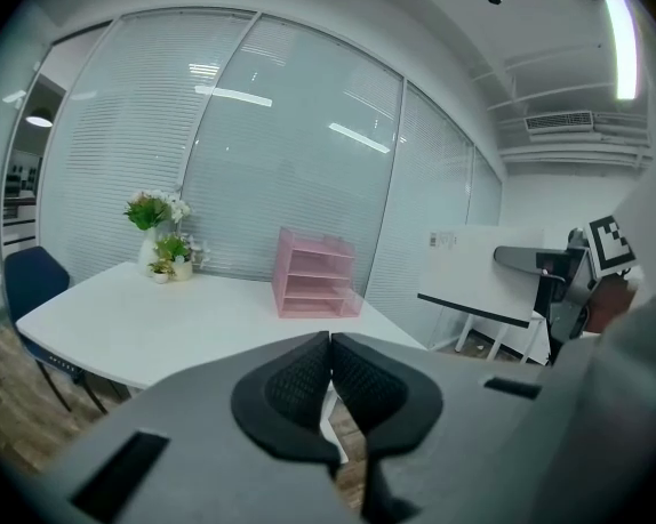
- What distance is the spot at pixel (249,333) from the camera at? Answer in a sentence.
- I'd say 18.2 inches.
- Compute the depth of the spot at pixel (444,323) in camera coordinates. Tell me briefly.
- Roughly 66.6 inches.
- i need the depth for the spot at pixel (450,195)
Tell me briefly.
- Depth: 51.0 inches.
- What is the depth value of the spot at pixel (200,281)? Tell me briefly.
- Close to 25.8 inches.
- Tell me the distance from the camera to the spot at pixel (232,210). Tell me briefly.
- About 29.2 inches.
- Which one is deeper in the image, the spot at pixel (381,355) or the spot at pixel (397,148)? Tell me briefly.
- The spot at pixel (397,148).
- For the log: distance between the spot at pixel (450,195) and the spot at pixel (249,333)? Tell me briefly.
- About 69.8 inches.
